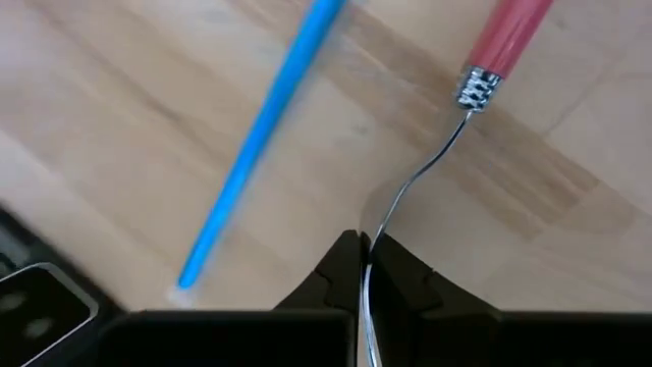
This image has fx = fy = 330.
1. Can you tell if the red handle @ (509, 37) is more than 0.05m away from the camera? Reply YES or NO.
YES
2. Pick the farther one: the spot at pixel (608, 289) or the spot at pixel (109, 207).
the spot at pixel (109, 207)
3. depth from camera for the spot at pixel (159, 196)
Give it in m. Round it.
0.15m
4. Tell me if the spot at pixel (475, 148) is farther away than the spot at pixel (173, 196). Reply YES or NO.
NO
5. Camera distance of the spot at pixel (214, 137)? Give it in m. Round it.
0.13m
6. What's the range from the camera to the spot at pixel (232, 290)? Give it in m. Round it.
0.15m
